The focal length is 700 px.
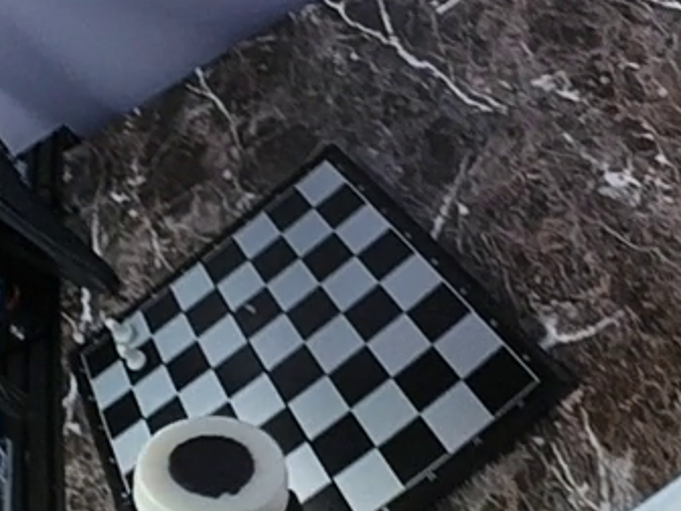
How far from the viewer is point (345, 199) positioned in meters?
0.52

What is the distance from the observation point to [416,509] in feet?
1.24

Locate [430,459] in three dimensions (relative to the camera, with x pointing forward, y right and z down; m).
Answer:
(0.386, 0.054, 0.116)

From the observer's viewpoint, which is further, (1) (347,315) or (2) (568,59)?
(2) (568,59)

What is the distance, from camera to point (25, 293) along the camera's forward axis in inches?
24.85

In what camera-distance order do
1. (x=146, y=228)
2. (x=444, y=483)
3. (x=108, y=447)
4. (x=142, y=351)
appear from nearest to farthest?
(x=444, y=483), (x=108, y=447), (x=142, y=351), (x=146, y=228)

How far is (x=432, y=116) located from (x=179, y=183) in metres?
0.25

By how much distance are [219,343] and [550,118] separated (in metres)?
0.29

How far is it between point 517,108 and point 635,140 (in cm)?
9.9

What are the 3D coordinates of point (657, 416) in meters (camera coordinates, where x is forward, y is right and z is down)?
(0.358, 0.179, 0.092)

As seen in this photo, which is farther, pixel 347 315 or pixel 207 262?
pixel 207 262

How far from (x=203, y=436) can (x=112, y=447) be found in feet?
1.42

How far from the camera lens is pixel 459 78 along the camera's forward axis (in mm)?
561

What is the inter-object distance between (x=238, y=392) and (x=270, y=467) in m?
0.39

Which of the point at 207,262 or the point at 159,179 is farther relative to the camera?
the point at 159,179

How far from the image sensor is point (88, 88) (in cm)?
76.1

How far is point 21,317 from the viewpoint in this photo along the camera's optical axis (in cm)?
61.1

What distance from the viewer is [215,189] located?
61.1cm

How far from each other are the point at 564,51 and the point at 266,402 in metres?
0.35

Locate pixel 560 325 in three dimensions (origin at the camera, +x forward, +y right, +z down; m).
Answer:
(0.414, 0.135, 0.044)

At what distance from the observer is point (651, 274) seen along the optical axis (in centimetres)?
40.3

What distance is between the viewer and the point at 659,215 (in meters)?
0.42

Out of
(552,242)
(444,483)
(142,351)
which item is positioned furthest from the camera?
(142,351)
